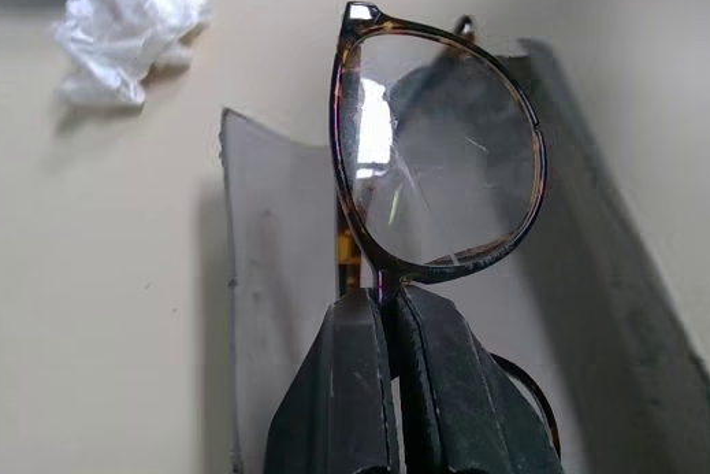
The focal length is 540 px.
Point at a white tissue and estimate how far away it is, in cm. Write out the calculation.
Pixel: (134, 11)
Edges: (55, 26), (203, 26)
Size in pixels = 203 - 55 = 148 px
True size ~ 6.5 cm
Distance from the camera = focal length * true size / size in pixels = 540 * 6.5 / 148 = 23.7 cm
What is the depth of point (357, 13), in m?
0.13
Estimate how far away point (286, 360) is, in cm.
17.0
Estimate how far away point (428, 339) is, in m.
0.08
